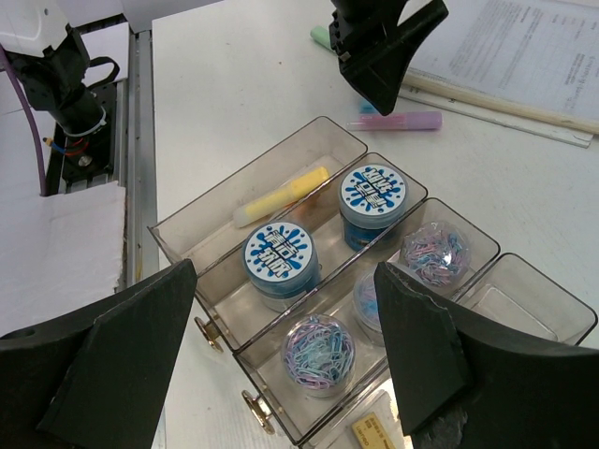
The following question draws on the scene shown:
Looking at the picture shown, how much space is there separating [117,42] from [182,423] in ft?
2.253

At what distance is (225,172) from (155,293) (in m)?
0.379

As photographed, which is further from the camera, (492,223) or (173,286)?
(492,223)

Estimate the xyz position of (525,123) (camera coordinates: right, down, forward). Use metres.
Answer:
(0.271, -0.127, 0.435)

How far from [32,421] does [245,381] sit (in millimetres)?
294

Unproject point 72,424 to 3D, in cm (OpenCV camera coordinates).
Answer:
(-4.5, 3.8, 7.1)

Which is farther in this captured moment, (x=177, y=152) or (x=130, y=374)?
(x=177, y=152)

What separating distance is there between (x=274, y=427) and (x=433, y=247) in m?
0.207

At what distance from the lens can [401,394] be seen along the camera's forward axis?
0.368 ft

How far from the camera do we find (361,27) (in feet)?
1.068

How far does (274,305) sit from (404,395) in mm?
241

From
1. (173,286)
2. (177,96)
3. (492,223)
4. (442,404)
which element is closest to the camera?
(442,404)

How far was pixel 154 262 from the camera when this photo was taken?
0.423m

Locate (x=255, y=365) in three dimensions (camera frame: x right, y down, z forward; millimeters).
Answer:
(-40, 122, 330)

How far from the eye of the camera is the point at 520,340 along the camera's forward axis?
0.243 ft

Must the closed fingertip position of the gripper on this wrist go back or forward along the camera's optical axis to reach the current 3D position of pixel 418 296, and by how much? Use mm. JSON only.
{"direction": "back", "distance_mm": 45}

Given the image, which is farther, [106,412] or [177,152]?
[177,152]

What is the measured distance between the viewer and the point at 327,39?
1.861ft

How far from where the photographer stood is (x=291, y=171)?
0.442 m

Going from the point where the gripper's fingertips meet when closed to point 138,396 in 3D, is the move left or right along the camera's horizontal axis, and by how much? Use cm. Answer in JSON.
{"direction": "left", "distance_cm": 3.7}

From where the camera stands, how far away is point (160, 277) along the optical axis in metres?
0.121

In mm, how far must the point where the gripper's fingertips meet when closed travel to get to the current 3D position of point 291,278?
154

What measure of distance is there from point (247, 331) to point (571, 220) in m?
0.344

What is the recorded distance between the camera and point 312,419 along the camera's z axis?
0.310 m

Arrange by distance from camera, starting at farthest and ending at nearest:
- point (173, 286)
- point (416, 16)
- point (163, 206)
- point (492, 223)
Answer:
point (163, 206) → point (492, 223) → point (416, 16) → point (173, 286)

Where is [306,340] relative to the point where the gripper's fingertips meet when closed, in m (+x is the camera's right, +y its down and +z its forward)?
(0.012, 0.072, 0.146)

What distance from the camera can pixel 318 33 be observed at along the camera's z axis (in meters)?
0.579
